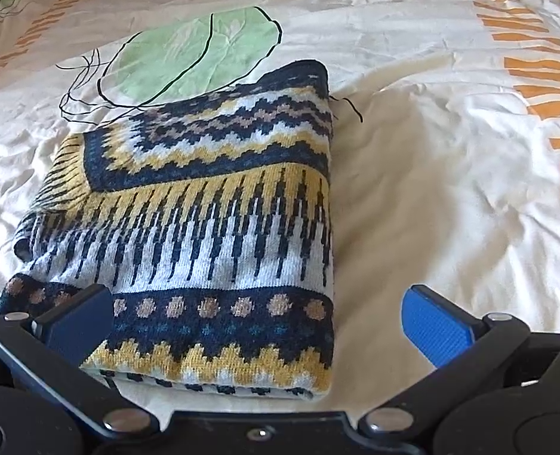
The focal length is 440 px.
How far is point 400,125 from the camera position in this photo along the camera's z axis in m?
0.352

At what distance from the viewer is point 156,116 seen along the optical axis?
0.352 m

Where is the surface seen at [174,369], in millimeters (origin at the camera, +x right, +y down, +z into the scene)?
(-47, 66, 194)

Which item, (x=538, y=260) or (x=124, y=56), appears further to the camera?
(x=124, y=56)

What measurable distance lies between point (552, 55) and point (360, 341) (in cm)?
41.0

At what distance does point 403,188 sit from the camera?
30.1 centimetres

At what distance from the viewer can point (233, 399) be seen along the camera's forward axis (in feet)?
0.665

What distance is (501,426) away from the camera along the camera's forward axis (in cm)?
5.4

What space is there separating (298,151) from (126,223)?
0.113 m

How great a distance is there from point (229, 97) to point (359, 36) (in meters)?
0.237

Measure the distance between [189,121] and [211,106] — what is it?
27 mm

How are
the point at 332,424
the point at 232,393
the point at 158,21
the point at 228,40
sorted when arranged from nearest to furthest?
the point at 332,424, the point at 232,393, the point at 228,40, the point at 158,21

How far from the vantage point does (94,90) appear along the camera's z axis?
50.7cm

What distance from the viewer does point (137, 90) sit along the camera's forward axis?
48.7 centimetres

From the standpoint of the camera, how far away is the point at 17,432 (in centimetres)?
5.0

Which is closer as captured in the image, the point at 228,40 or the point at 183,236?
the point at 183,236

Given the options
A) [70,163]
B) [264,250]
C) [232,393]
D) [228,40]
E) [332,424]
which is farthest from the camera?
[228,40]

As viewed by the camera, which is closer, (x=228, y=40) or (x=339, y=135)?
(x=339, y=135)

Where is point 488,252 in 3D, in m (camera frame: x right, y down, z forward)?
(0.126, 0.017, 0.249)

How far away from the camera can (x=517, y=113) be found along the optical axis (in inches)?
13.49

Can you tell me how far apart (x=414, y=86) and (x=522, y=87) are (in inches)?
4.34

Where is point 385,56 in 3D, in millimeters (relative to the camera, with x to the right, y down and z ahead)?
(116, -183, 449)

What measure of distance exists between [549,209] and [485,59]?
0.750 feet
